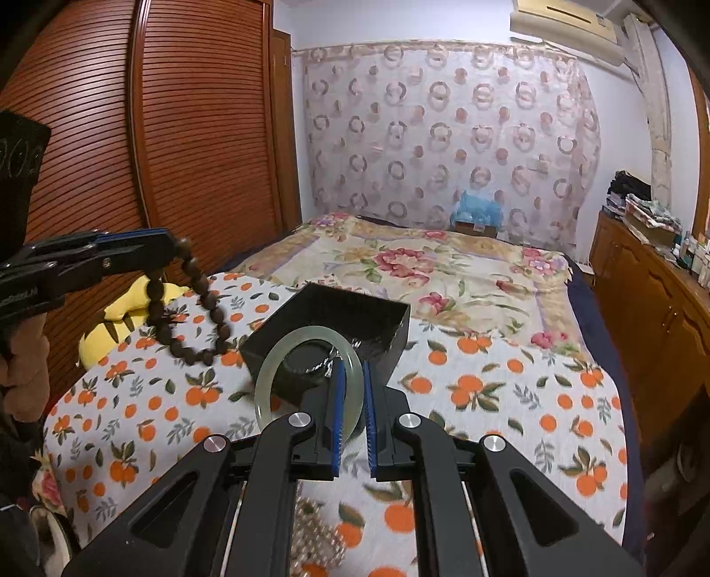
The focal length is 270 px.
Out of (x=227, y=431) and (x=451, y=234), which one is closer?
(x=227, y=431)

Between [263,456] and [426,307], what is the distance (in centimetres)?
82.2

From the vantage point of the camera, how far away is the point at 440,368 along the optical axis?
28.0 centimetres

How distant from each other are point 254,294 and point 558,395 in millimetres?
445

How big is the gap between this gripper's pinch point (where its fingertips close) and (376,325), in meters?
0.18

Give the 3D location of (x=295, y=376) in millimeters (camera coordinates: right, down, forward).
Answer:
(-48, 63, 216)

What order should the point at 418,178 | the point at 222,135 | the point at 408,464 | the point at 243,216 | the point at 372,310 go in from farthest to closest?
the point at 418,178, the point at 243,216, the point at 222,135, the point at 372,310, the point at 408,464

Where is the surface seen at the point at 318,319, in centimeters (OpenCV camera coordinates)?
(-4.4, 2.5, 34.2)

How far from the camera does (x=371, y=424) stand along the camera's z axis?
81 millimetres

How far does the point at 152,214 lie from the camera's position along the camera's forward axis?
0.72 meters

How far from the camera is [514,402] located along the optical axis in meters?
0.23

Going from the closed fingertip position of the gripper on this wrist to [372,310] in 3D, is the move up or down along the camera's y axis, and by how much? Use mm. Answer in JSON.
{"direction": "up", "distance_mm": 24}

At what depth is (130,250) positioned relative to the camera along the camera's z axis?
0.10 metres

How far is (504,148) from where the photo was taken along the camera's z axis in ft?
4.93

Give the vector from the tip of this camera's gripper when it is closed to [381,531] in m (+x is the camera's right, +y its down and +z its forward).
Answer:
(0.019, 0.135, 0.019)

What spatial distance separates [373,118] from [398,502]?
87.26 inches

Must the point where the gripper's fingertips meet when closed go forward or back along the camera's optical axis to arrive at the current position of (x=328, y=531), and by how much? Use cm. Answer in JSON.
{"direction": "forward", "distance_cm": 1.9}

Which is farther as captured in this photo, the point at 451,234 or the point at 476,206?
the point at 476,206

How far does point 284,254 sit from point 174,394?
0.91 meters

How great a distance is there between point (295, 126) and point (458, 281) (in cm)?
190.3

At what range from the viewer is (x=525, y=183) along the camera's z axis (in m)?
1.55

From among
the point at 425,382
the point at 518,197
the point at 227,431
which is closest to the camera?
the point at 227,431

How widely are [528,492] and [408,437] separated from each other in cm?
4.1

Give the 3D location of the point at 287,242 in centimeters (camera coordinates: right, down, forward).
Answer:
(-31.1, -27.0, 124.1)

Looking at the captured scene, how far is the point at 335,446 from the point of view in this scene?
73mm

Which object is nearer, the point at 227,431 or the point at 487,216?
the point at 227,431

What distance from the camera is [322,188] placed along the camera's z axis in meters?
2.25
